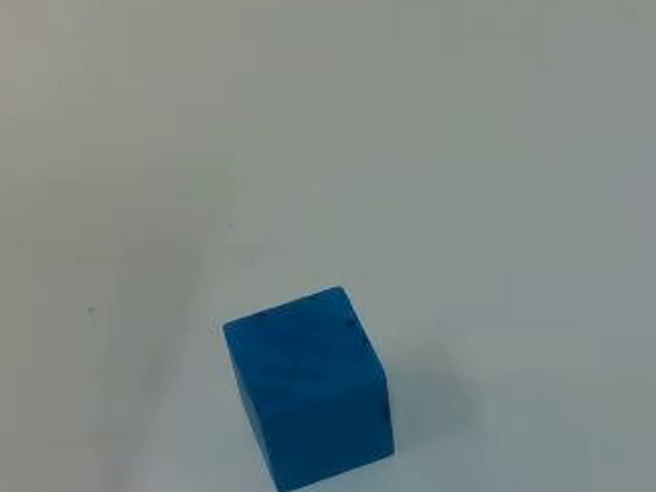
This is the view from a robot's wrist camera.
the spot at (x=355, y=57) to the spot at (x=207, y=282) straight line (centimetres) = 17.2
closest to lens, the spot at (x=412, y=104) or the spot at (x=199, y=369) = spot at (x=199, y=369)
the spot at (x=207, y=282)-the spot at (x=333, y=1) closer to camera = spot at (x=207, y=282)
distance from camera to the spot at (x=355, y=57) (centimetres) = 66.2
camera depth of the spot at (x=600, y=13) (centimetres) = 66.8
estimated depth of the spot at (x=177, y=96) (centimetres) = 65.3
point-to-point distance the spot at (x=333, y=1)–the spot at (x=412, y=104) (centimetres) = 10.4
